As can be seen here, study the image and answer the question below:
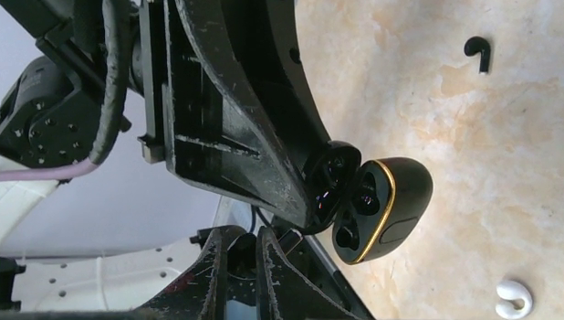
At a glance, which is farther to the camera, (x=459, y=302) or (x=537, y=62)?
(x=459, y=302)

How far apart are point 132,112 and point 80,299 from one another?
0.344 m

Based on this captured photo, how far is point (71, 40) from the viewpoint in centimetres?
24.6

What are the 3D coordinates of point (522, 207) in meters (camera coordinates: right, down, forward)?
(0.175, 0.035, 0.297)

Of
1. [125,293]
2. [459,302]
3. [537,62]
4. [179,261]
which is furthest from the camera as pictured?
[179,261]

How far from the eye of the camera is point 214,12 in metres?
0.178

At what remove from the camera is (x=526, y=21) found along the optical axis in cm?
30.8

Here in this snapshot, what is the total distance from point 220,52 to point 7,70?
515 millimetres

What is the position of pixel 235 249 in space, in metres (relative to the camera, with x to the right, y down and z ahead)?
(-0.015, 0.029, 0.125)

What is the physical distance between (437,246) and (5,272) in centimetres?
42.0

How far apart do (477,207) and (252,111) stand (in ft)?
0.779

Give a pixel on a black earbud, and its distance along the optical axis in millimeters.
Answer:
(477,51), 333 millimeters

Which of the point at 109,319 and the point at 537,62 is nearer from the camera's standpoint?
the point at 109,319

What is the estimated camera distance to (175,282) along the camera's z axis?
0.089 m

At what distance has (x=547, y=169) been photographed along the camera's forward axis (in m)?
0.285

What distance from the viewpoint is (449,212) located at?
0.349 metres

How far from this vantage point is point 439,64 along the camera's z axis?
37.2 cm

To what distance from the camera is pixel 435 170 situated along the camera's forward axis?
36.6 centimetres
